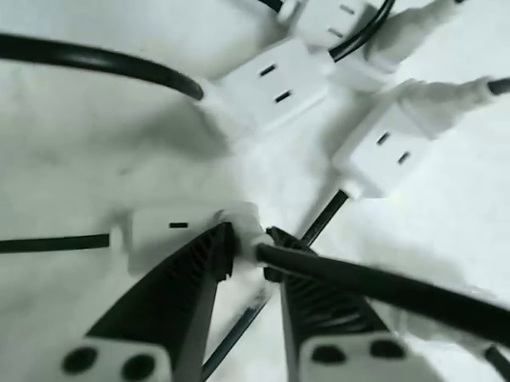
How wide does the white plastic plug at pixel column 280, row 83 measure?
2.7 cm
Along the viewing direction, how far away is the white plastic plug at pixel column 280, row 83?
13.8 cm
